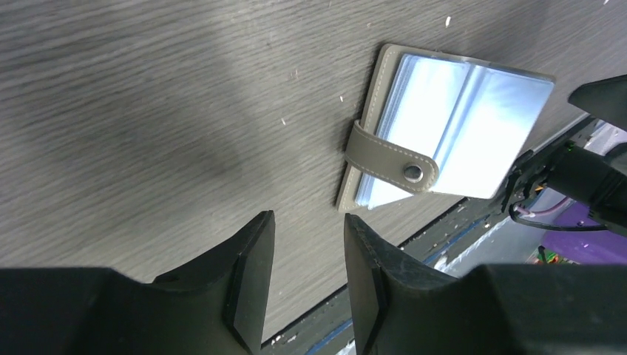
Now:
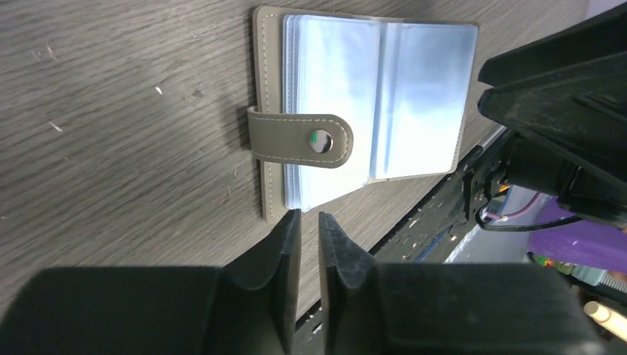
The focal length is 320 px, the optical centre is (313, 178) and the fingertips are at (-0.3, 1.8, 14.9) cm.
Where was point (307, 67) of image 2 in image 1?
[406, 98]
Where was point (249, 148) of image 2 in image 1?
[344, 151]
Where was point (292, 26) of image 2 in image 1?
[407, 64]
